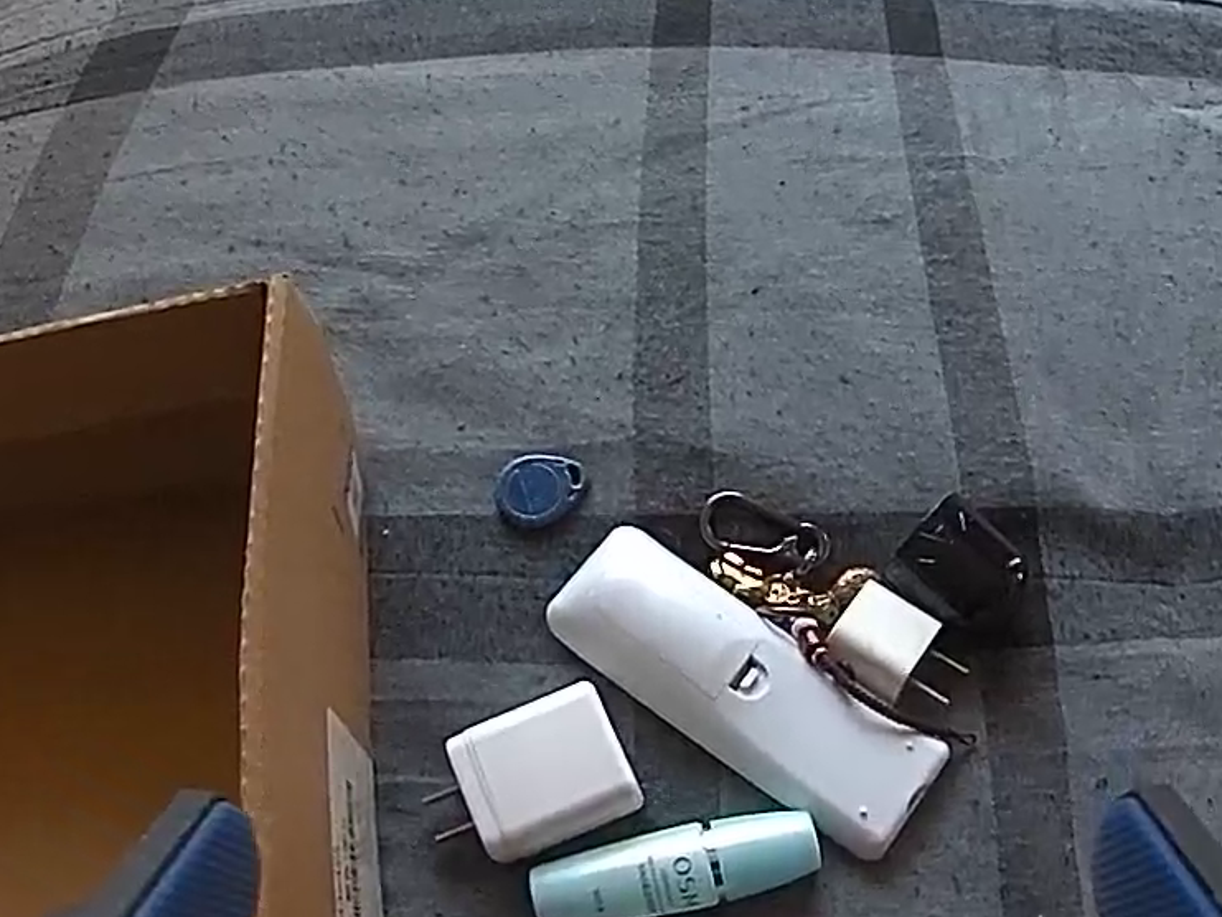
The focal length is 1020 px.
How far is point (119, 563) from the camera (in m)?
0.34
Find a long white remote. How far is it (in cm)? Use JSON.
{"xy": [662, 629], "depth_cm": 32.4}
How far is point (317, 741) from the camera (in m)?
0.25
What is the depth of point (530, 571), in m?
0.35
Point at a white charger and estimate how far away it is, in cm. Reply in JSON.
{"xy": [541, 771], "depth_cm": 29.9}
